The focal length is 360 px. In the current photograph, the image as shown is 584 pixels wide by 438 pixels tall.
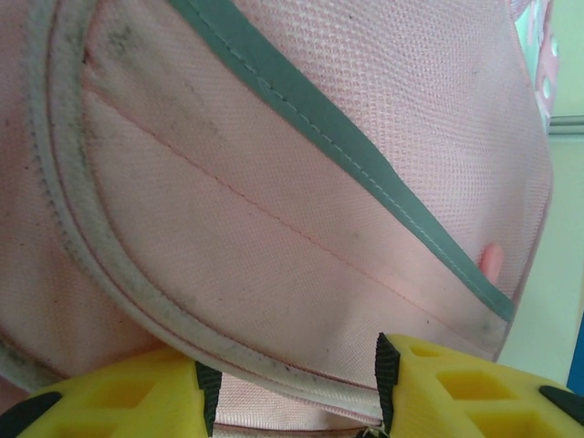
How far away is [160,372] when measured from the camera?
0.07 m

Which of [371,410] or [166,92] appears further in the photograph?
[371,410]

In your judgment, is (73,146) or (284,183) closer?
(73,146)

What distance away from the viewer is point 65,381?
67mm

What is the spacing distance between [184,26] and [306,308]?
67 mm

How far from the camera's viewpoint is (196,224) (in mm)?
72

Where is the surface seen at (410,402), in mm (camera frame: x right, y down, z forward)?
(22, 36, 68)

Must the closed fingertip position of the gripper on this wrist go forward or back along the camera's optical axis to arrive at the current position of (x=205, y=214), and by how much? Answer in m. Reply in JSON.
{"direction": "back", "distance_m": 0.021}

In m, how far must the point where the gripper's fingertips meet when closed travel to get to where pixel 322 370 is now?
0.009

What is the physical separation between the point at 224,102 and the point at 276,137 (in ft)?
0.04

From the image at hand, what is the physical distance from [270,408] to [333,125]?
0.08 m

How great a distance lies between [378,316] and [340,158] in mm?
50

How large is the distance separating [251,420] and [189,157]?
0.07m

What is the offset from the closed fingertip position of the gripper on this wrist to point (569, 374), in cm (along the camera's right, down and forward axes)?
(46.4, 23.1, 50.5)

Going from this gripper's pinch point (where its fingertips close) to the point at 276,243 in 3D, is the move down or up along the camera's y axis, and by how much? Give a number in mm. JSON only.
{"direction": "up", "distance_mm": 29}

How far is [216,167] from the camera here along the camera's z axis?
7.2 cm

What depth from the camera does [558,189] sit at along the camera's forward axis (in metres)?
0.70

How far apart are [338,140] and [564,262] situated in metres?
0.76

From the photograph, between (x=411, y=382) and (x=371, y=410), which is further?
(x=371, y=410)

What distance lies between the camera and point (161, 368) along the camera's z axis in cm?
7.1

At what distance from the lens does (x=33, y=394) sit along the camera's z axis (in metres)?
0.06

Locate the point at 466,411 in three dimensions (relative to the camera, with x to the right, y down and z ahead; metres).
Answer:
(0.028, 0.031, 0.057)

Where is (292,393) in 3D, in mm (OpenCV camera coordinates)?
(0, 42, 85)

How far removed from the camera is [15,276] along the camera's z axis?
0.06 metres

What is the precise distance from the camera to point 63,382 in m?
0.07
